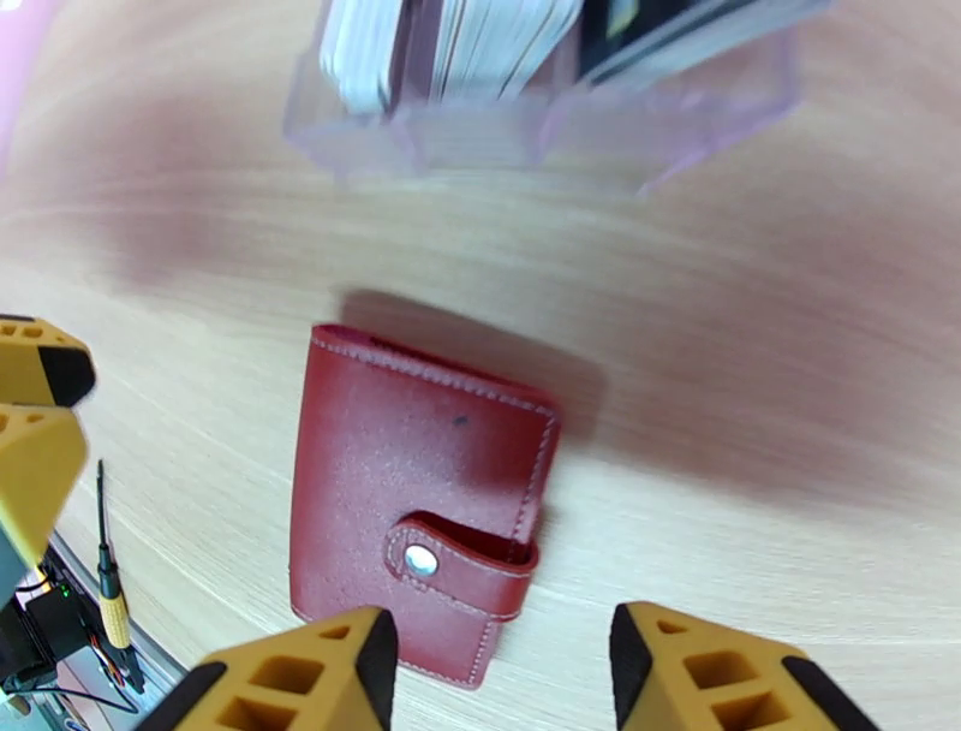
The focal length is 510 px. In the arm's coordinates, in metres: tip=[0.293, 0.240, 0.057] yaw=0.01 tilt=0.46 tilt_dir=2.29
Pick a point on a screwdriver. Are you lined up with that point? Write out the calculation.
Screwdriver: pixel (108, 577)
Spot straight below the gripper: (562, 528)
Gap right in the picture ≈ -0.291 m
Gap up in the picture ≈ -0.100 m
Picture right, in the arm's axes = (cos(yaw), sin(yaw)) = (cos(0.01), sin(0.01)) = (1.000, 0.010)
Picture up, in the arm's axes = (-sin(yaw), cos(yaw)) = (-0.010, 1.000)
Move = gap right × picture right + gap up × picture up = -0.291 × (1.000, 0.010) + (-0.100) × (-0.010, 1.000) = (-0.290, -0.103) m
Target = tip + move = (0.293, 0.240) + (-0.290, -0.103) = (0.003, 0.137) m
Distance to move = √((-0.290)² + (-0.103)²) = 0.308 m
Lined up (within 0.02 m)? 0.308 ≥ 0.02, so no
